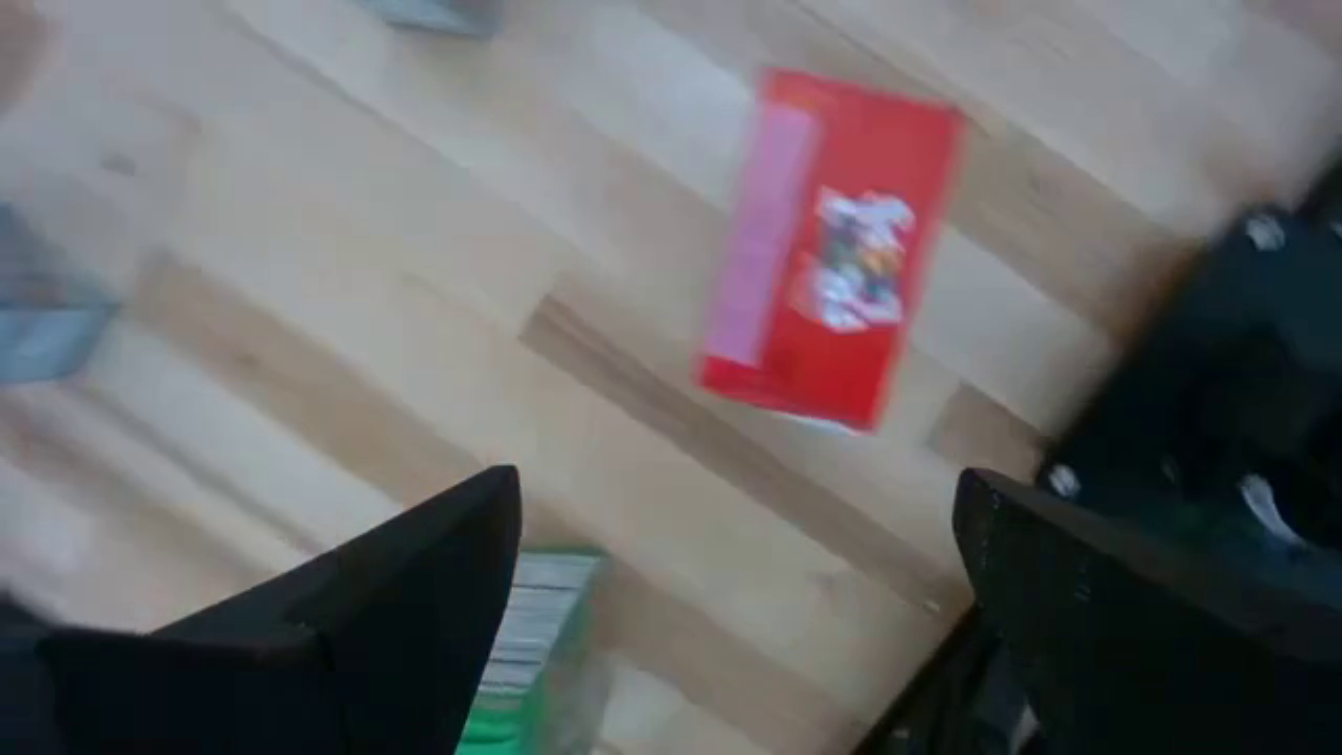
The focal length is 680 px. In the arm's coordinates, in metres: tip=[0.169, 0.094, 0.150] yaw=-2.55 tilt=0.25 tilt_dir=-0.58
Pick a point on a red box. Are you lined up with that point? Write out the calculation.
Red box: at (850, 164)
Going straight down, the gripper lands at: (747, 374)
Offset right in the picture ≈ 0.021 m
Offset up in the picture ≈ 0.060 m
Picture right, in the arm's axes = (cos(yaw), sin(yaw)) = (cos(-2.55), sin(-2.55)) = (-0.830, -0.558)
Picture up, in the arm's axes = (-sin(yaw), cos(yaw)) = (0.558, -0.830)
Move = offset right · picture right + offset up · picture up = 0.021 · (-0.830, -0.558) + 0.060 · (0.558, -0.830) = (0.016, -0.062) m
Target = tip + move = (0.169, 0.094) + (0.016, -0.062) = (0.185, 0.032) m
Length of the move = √(0.016² + (-0.062)²) = 0.064 m
Lined up (within 0.02 m)? 0.064 ≥ 0.02, so no
